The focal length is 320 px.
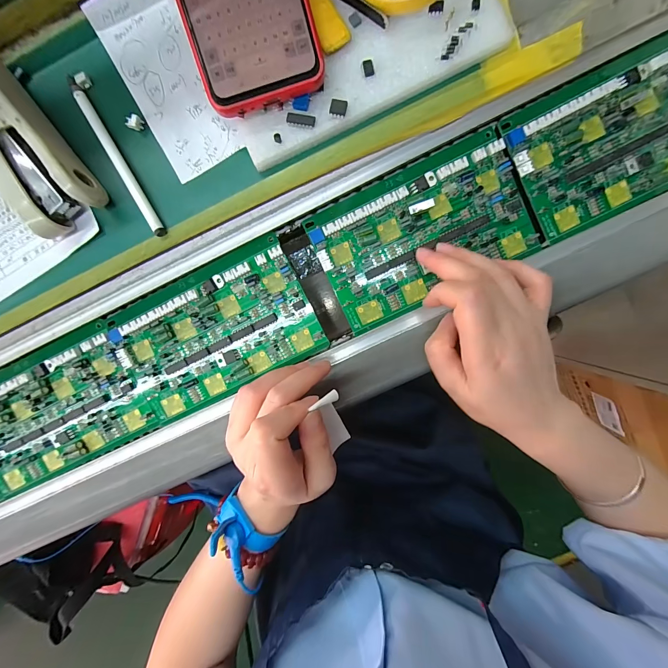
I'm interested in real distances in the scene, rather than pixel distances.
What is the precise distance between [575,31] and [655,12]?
0.171 feet

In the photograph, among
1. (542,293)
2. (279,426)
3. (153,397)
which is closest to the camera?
(279,426)

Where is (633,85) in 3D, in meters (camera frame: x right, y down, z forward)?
(0.209, -0.173, 0.220)

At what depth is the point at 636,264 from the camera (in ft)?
0.748

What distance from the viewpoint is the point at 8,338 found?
247 millimetres

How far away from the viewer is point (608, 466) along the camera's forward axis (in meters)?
0.224

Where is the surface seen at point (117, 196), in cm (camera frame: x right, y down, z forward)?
(-15.9, -10.1, 23.2)

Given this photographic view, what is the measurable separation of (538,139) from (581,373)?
80.4 centimetres

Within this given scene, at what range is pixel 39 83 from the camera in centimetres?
23.0

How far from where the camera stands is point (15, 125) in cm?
20.2

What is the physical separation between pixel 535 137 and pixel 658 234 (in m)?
0.111

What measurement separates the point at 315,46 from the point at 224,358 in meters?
0.219

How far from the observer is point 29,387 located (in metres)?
0.256

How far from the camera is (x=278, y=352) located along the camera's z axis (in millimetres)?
252

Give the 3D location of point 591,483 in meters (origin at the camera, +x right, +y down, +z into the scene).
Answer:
(0.183, 0.106, 0.224)

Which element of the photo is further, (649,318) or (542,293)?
(649,318)

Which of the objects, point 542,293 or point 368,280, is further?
point 368,280

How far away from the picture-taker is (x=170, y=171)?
0.762 feet

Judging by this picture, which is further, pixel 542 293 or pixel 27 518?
pixel 27 518

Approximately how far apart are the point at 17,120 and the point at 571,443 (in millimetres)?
424

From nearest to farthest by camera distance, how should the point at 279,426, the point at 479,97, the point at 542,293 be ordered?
the point at 279,426 → the point at 542,293 → the point at 479,97

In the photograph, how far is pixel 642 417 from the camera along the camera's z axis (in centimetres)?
67.8

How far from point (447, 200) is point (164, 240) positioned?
21.2 centimetres
